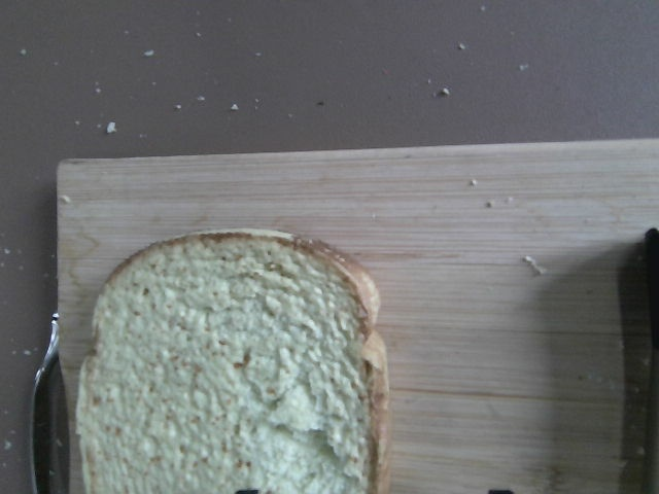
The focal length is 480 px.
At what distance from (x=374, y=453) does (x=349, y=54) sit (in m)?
0.149

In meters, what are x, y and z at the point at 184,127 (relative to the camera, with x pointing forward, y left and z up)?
(0.204, 0.063, 0.051)

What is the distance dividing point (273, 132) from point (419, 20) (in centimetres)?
7.2

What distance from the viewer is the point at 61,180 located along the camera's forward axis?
0.643 feet

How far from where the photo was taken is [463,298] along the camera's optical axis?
16.6cm

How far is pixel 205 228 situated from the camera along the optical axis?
0.184 m

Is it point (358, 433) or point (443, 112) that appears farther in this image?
point (443, 112)

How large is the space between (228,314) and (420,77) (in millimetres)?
115

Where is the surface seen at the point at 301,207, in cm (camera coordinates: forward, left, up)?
(17.7, 1.1, 1.4)

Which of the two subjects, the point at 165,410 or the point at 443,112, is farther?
the point at 443,112

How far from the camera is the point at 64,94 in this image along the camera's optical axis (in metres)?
0.215

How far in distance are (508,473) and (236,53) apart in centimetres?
19.2

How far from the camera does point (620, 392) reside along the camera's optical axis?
6.18 inches

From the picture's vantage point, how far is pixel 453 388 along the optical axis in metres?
0.167

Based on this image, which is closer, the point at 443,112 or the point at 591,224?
the point at 591,224

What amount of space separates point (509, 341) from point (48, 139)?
0.213 metres

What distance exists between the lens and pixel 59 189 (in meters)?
0.196

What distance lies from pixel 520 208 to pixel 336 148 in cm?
7.4

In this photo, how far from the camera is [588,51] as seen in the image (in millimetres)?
174

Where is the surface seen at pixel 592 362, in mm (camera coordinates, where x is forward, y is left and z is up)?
(159, -87, -39)

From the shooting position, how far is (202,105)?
0.665ft
